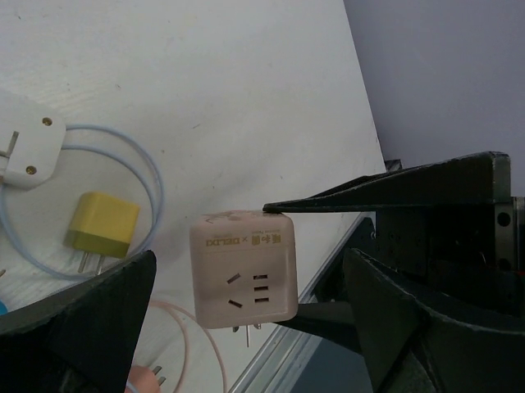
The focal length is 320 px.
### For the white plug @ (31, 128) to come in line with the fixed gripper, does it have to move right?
yes

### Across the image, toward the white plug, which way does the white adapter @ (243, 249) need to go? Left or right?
left

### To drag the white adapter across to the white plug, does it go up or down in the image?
up

